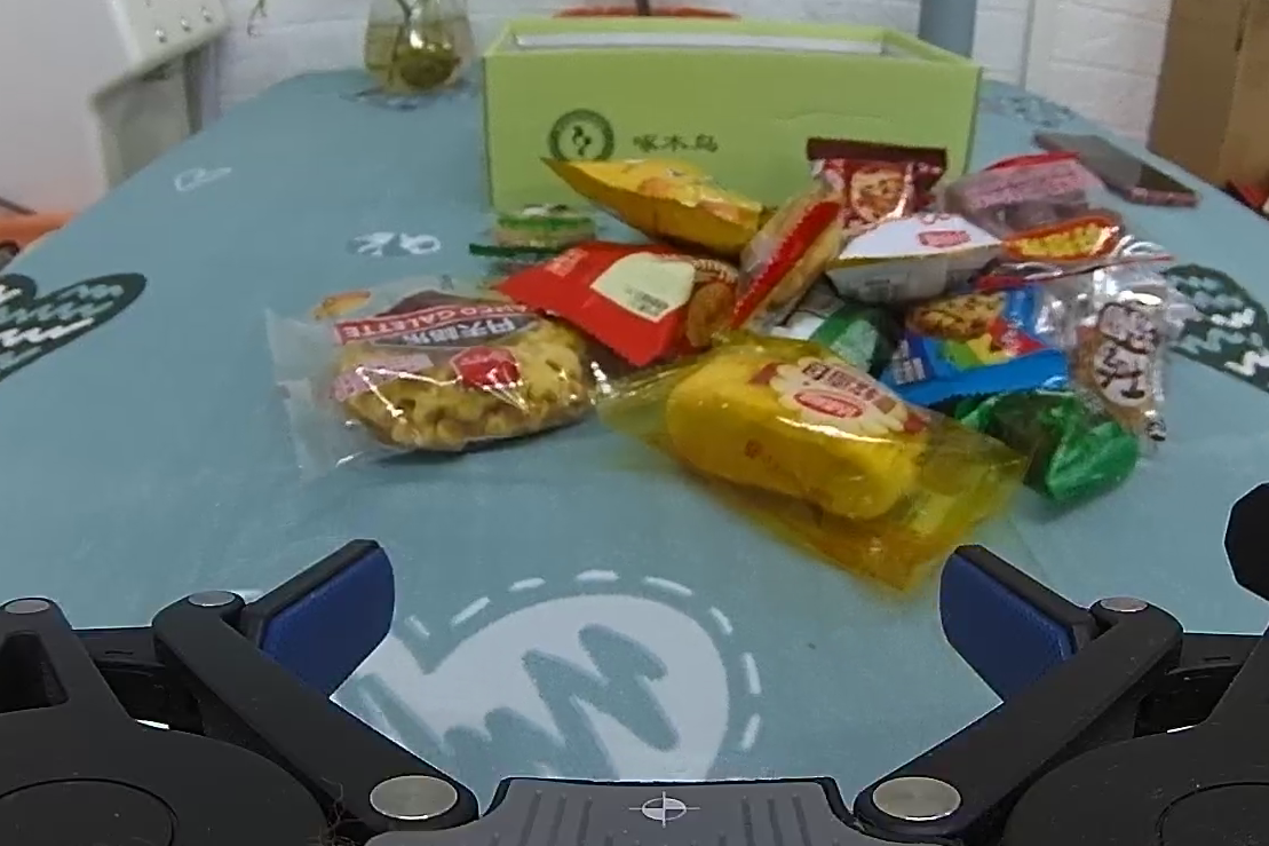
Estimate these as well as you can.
- Destination is the yellow packet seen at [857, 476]. Moving the green box seen at [729, 99] there: closer to the camera or farther from the camera?
= closer
- In which direction, left or right, would the yellow packet need to slide to be horizontally centred in this wrist-camera image?
= left
- To reach where the green box seen at [729, 99] sits, must the teal cloth seen at [589, 621] move closer to the camera or farther from the camera?
= farther
- To bring the yellow packet to the teal cloth seen at [589, 621], is the motion to the right or to the left in the image?
= left
